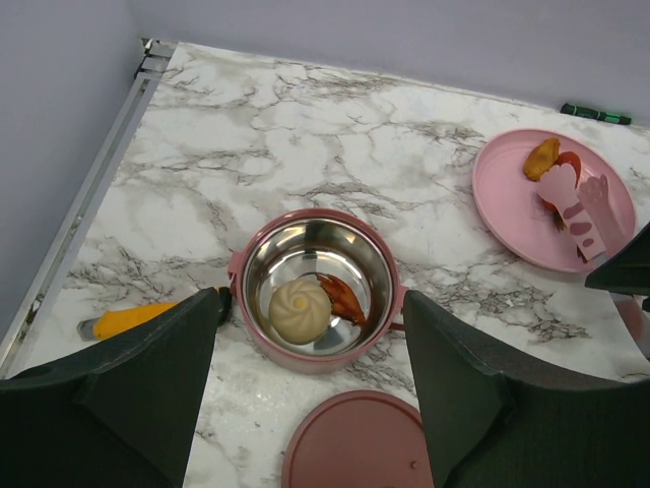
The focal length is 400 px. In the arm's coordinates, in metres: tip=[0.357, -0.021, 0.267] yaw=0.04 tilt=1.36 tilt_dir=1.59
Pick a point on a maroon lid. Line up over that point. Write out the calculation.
Maroon lid: at (360, 439)
Where the gripper would land: (294, 395)
Offset right in the image ≈ 0.059 m
Offset up in the image ≈ -0.037 m
Image right, in the arm's axes = (cos(yaw), sin(yaw)) = (cos(0.04), sin(0.04)) = (0.999, 0.040)
Image up, in the arm's axes = (-sin(yaw), cos(yaw)) = (-0.040, 0.999)
Move = offset right · image right + offset up · image up = 0.059 · (0.999, 0.040) + (-0.037) · (-0.040, 0.999) = (0.060, -0.035) m
New position = tip + move = (0.357, -0.021) + (0.060, -0.035) = (0.417, -0.056) m
Length of the move = √(0.060² + (-0.035)²) = 0.069 m
Lined up to begin with (within 0.02 m)? 0.069 ≥ 0.02, so no
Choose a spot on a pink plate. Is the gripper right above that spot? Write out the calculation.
Pink plate: at (509, 203)
Where the gripper would land: (294, 395)
Offset right in the image ≈ 0.253 m
Offset up in the image ≈ 0.221 m
Image right, in the arm's axes = (cos(yaw), sin(yaw)) = (cos(0.04), sin(0.04)) = (0.999, 0.040)
Image up, in the arm's axes = (-sin(yaw), cos(yaw)) = (-0.040, 0.999)
Move = offset right · image right + offset up · image up = 0.253 · (0.999, 0.040) + 0.221 · (-0.040, 0.999) = (0.244, 0.231) m
New position = tip + move = (0.357, -0.021) + (0.244, 0.231) = (0.601, 0.210) m
Length of the move = √(0.244² + 0.231²) = 0.336 m
Lined up (within 0.02 m)? 0.336 ≥ 0.02, so no
